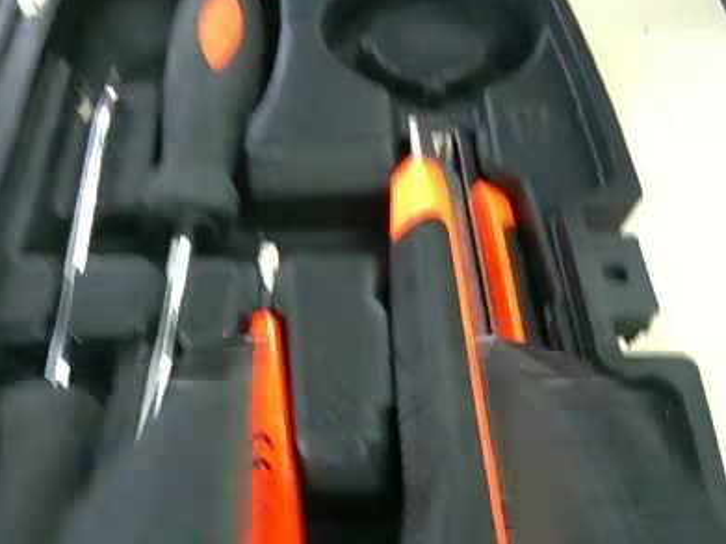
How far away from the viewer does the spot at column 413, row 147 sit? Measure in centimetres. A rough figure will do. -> Around 17 cm.
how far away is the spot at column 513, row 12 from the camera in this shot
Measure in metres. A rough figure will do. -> Maybe 0.20 m.
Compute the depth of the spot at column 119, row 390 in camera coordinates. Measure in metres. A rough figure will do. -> 0.14 m from the camera.
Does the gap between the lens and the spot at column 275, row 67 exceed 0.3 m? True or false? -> False
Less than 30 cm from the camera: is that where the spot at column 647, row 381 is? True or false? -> True
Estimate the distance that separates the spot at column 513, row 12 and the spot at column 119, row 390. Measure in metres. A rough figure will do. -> My estimate is 0.14 m.
